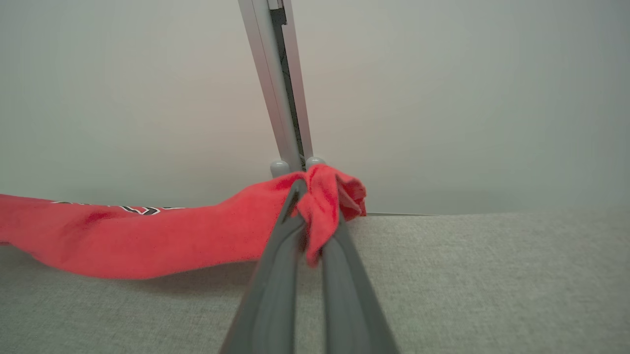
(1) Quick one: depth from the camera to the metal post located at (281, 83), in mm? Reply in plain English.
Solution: From the viewpoint of this photo, the metal post located at (281, 83) is 384 millimetres away.
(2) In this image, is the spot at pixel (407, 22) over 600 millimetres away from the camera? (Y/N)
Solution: N
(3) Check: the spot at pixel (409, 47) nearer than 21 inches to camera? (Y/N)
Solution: Y
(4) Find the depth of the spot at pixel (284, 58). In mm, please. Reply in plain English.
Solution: The camera is separated from the spot at pixel (284, 58) by 358 millimetres.
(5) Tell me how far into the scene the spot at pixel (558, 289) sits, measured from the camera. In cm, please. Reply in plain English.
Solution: In this image, the depth of the spot at pixel (558, 289) is roughly 15.2 centimetres.
